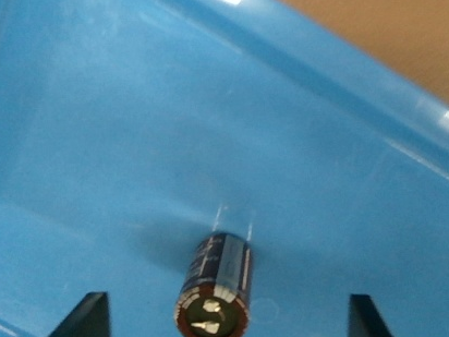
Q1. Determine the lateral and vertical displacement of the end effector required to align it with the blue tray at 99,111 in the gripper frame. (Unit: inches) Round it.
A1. 2 to the left, 3 up

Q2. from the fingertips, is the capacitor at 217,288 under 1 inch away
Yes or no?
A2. Yes

